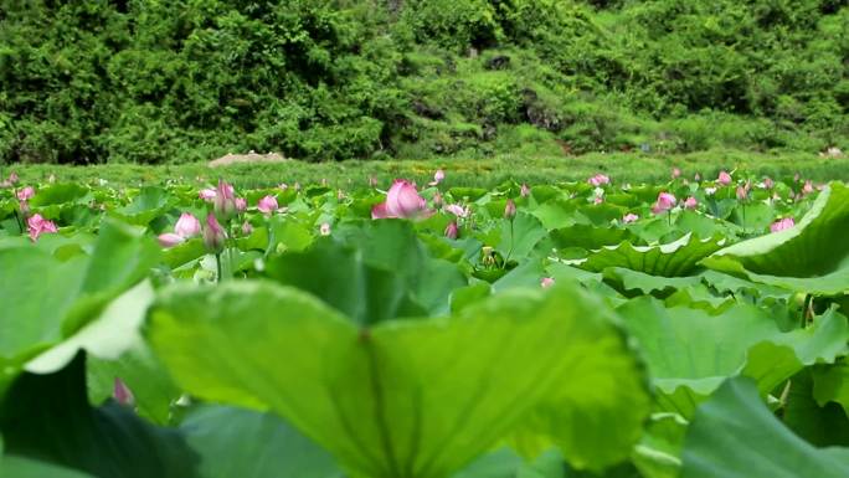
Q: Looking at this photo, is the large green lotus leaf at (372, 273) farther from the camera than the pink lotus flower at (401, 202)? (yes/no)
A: no
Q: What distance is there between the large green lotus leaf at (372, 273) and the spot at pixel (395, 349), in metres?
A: 0.362 metres
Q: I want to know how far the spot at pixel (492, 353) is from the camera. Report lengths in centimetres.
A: 230.8 centimetres
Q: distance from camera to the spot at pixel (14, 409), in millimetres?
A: 2472 millimetres
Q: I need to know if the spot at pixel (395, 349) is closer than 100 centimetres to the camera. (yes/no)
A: no
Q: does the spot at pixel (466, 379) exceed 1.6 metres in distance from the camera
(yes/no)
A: yes
